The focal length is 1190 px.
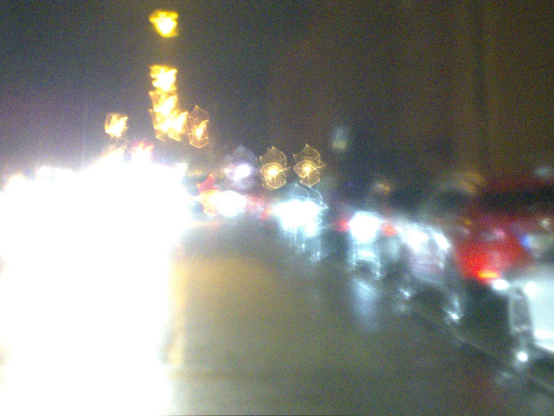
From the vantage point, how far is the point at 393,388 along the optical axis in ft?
29.7

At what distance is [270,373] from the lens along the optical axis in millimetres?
9835

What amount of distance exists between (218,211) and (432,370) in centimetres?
4362

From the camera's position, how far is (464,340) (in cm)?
1227

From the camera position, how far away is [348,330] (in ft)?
40.9

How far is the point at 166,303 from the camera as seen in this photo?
15.0m

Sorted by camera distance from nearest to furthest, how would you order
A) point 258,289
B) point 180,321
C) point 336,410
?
1. point 336,410
2. point 180,321
3. point 258,289

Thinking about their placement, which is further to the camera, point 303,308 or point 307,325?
point 303,308

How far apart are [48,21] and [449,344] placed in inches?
1614

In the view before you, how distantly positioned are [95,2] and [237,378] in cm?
4434

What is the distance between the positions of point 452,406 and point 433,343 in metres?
3.47

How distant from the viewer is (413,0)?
2542 inches

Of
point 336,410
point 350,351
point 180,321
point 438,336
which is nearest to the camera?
point 336,410

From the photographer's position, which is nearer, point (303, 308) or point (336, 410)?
point (336, 410)

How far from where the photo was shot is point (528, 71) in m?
42.2

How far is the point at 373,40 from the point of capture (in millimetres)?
79406

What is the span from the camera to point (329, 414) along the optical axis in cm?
806

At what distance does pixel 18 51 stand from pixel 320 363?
44259 mm

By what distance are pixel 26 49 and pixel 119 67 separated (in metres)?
3.89

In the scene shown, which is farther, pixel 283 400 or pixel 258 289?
pixel 258 289

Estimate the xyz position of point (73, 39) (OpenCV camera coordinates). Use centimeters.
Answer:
(-821, -675, 4775)

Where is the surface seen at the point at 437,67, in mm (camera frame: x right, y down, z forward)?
(7716, -6689, 57075)

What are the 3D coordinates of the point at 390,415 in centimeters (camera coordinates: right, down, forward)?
(78, 140, 813)
